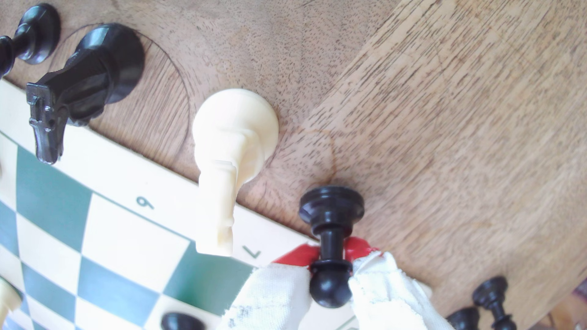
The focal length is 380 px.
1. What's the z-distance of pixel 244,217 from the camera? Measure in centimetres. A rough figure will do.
11
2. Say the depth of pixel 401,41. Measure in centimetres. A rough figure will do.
8
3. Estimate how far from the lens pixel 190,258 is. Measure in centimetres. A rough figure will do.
12
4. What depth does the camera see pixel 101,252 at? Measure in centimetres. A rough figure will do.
12
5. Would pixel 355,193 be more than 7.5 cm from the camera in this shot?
yes
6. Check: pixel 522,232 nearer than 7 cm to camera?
no
